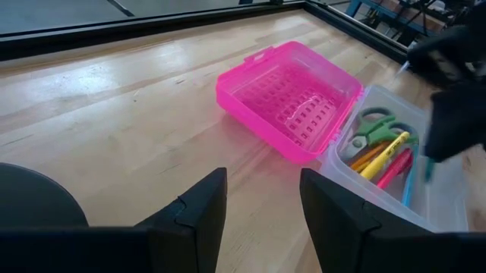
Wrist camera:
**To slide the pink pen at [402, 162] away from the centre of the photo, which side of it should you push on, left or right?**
left

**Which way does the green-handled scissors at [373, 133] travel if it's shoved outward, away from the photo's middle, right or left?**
right

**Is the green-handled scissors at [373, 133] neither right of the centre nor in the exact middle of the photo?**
no

